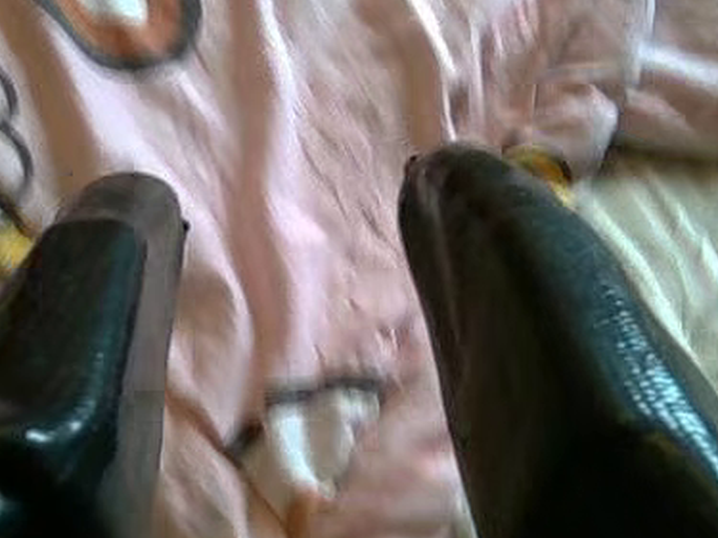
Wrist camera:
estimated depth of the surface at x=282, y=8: 37.4 centimeters
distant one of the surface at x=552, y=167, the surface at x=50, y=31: The surface at x=552, y=167
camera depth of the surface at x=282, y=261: 32.8 centimeters
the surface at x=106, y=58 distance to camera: 32.6 centimeters
